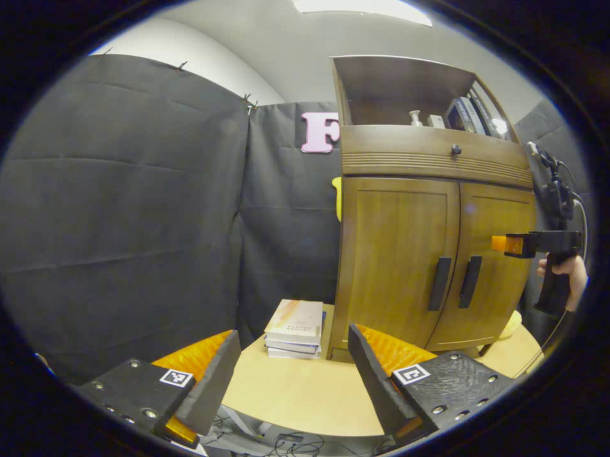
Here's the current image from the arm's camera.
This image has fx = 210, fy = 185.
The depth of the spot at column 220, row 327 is 95cm.
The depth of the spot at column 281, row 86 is 223cm.
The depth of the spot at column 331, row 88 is 219cm.
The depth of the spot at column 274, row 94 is 221cm.
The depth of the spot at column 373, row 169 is 52cm.
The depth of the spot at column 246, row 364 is 54cm.
